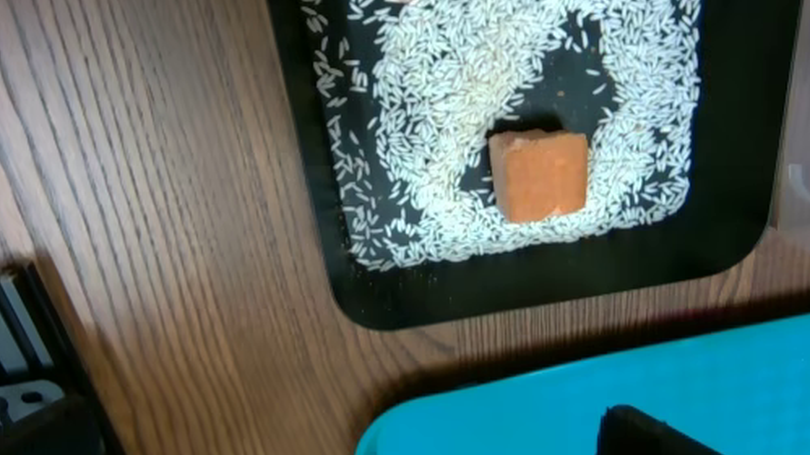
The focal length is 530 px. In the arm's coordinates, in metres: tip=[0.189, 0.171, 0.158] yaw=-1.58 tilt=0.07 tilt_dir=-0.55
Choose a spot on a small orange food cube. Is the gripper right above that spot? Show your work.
Small orange food cube: pixel (539, 161)
Where the gripper would land: (335, 177)
Gap right in the image ≈ 0.086 m
Gap up in the image ≈ 0.014 m
Image right, in the arm's axes = (cos(yaw), sin(yaw)) = (cos(-1.58), sin(-1.58)) = (-0.009, -1.000)
Image up, in the arm's axes = (-sin(yaw), cos(yaw)) = (1.000, -0.009)
Move = gap right × image right + gap up × image up = 0.086 × (-0.009, -1.000) + 0.014 × (1.000, -0.009) = (0.013, -0.086) m
Target = tip + move = (0.189, 0.171) + (0.013, -0.086) = (0.202, 0.085) m
Length of the move = √(0.013² + (-0.086)²) = 0.087 m
Lined up (within 0.02 m)? 0.087 ≥ 0.02, so no
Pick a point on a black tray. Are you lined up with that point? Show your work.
Black tray: pixel (684, 247)
Where the gripper would land: (335, 177)
Gap right in the image ≈ 0.174 m
Gap up in the image ≈ -0.034 m
Image right, in the arm's axes = (cos(yaw), sin(yaw)) = (cos(-1.58), sin(-1.58)) = (-0.009, -1.000)
Image up, in the arm's axes = (-sin(yaw), cos(yaw)) = (1.000, -0.009)
Move = gap right × image right + gap up × image up = 0.174 × (-0.009, -1.000) + (-0.034) × (1.000, -0.009) = (-0.036, -0.174) m
Target = tip + move = (0.189, 0.171) + (-0.036, -0.174) = (0.153, -0.003) m
Length of the move = √((-0.036)² + (-0.174)²) = 0.178 m
Lined up (within 0.02 m)? 0.178 ≥ 0.02, so no
